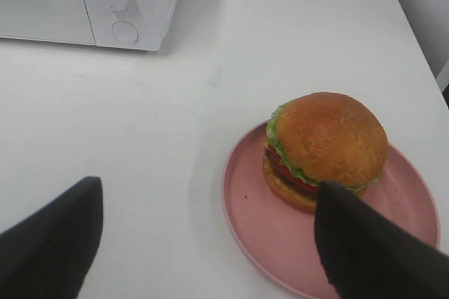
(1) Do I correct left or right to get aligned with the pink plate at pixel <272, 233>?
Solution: Relative to the gripper, the pink plate at pixel <272, 233> is on the right.
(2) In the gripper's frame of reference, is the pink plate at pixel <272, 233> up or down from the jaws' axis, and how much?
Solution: The end-effector-frame vertical offset from the gripper line to the pink plate at pixel <272, 233> comes out to 0.167 metres down.
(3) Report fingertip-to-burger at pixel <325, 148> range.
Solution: Distance from the claw tips to the burger at pixel <325, 148> is estimated at 0.222 metres.
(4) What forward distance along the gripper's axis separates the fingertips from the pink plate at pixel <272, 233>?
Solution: The approach depth from the fingertips to the pink plate at pixel <272, 233> is about 0.187 metres.
